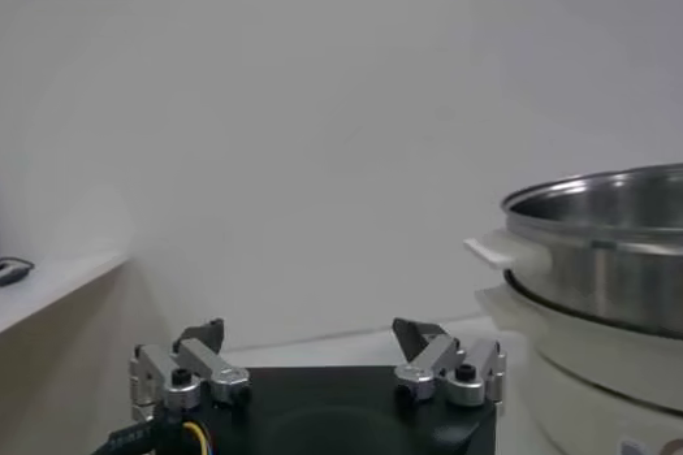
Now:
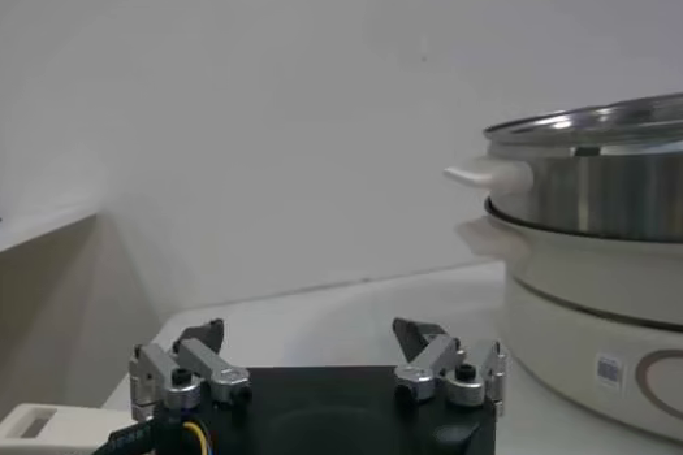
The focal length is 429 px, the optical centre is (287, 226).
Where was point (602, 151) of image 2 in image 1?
[618, 247]
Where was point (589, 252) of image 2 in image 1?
[608, 338]
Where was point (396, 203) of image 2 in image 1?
[415, 253]
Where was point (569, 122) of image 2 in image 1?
[584, 188]
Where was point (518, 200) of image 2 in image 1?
[537, 279]
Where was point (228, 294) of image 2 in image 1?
[250, 339]
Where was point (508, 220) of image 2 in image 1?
[527, 295]
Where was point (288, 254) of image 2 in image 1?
[309, 301]
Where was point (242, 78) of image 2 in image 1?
[265, 134]
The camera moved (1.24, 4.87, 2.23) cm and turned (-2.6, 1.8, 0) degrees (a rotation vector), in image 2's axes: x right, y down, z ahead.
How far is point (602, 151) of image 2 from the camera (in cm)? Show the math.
Match in image 1: (618, 247)
Lens distortion: small
Corrected for the turn = (618, 247) rotated by (2.6, -1.8, 0) degrees = (597, 227)
Shift in y = 227 - 151 = 76 px
Pixels from centre = 227 - 226 = 1 px
Depth = (focal length * move down - pixels from centre * move ahead) / shift = (429 * 4.87 - 1 * 2.23) / 76 = (2089.23 - 2.23) / 76 = 2087 / 76 = 27.5 cm
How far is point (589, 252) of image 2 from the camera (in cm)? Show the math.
Match in image 1: (608, 338)
Lens distortion: small
Corrected for the turn = (608, 338) rotated by (2.6, -1.8, 0) degrees = (584, 315)
Shift in y = 315 - 252 = 63 px
Pixels from centre = 315 - 226 = 89 px
Depth = (focal length * move down - pixels from centre * move ahead) / shift = (429 * 4.87 - 89 * 2.23) / 63 = (2089.23 - 198.47) / 63 = 1890.76 / 63 = 30.0 cm
